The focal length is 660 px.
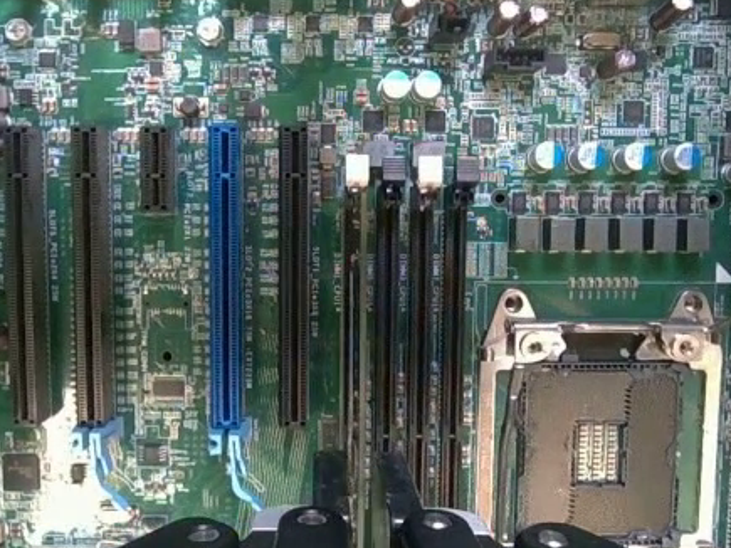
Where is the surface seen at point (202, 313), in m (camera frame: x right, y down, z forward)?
(-0.050, 0.012, 0.200)

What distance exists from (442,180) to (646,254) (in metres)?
0.067

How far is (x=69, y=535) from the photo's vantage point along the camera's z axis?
0.653 ft

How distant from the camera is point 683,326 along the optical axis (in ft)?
0.689

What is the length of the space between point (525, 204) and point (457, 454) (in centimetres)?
8.0

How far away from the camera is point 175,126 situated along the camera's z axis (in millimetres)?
196

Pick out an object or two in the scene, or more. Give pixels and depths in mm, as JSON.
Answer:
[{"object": "motherboard", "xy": [173, 384], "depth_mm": 200}, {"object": "parallel black memory sockets", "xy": [424, 333], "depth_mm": 204}]

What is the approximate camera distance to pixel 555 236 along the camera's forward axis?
8.06 inches

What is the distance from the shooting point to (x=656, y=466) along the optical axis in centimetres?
21.4

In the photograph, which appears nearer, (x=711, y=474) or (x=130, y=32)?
(x=130, y=32)

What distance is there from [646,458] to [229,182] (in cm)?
15.5

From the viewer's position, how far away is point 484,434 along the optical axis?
209 millimetres

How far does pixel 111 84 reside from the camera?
7.62 inches

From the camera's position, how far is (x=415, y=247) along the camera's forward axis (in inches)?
7.94

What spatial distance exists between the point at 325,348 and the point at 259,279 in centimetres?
2.9

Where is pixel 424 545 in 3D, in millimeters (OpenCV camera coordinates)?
(9, 43, 104)

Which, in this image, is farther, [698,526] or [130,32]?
[698,526]
